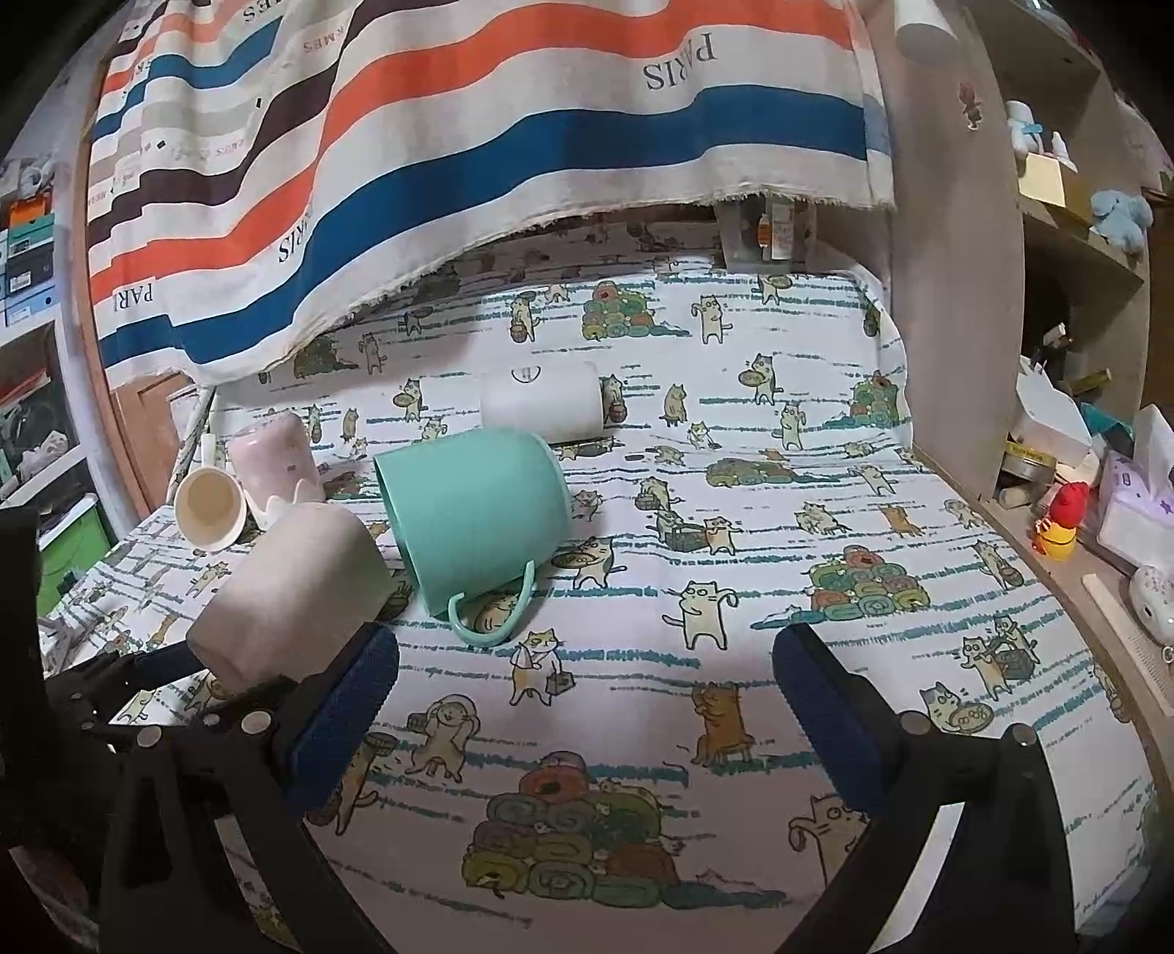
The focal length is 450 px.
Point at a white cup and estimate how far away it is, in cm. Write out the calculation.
Position in the image: (556, 402)
Endpoints: (481, 408), (601, 399)
Apparent span = sqrt((601 - 481)**2 + (408 - 399)**2) = 120 px
True span ~ 10.9 cm
Distance = focal length * true span / apparent span = 450 * 10.9 / 120 = 40.9 cm
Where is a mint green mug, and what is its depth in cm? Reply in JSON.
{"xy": [478, 505], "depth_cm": 20.7}
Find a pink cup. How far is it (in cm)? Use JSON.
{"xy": [271, 455], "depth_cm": 32.5}
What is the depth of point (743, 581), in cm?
24.0
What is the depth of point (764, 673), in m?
0.183
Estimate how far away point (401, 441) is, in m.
0.498
